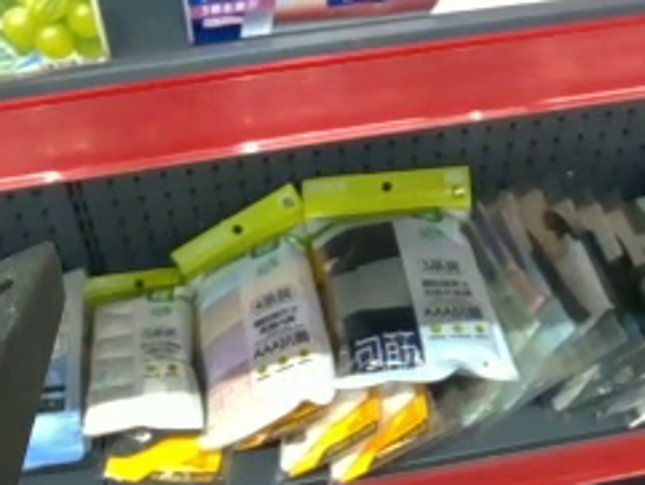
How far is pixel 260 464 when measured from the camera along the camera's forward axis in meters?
0.711

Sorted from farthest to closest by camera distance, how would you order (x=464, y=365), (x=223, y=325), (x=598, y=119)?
(x=598, y=119) → (x=223, y=325) → (x=464, y=365)

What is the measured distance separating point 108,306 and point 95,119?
41.2 centimetres

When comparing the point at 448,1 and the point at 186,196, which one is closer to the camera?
the point at 448,1

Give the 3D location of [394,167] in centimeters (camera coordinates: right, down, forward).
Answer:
(6.6, -6.7, 82.6)

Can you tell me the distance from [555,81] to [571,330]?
0.353 meters

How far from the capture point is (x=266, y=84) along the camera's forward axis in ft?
1.343

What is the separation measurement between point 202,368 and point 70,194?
0.640ft

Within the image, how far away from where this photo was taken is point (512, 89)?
42.8 cm

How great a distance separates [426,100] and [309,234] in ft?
1.230

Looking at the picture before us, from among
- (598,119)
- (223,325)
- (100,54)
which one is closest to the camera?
(100,54)

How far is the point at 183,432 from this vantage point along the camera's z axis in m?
0.722

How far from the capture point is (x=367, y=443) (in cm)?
68.2

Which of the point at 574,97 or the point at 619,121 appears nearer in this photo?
the point at 574,97

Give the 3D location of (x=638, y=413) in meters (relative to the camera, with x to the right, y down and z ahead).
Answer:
(0.255, 0.140, 0.710)

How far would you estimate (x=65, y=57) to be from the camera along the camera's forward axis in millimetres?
400

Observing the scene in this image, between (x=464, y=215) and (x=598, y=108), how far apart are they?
0.165m

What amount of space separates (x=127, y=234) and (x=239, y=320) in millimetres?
154

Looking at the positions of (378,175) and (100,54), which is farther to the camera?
(378,175)

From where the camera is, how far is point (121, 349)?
0.750 metres

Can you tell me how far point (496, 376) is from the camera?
2.179 ft

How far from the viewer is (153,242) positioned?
0.834 m

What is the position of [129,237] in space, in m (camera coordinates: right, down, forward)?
(-0.181, -0.004, 0.825)
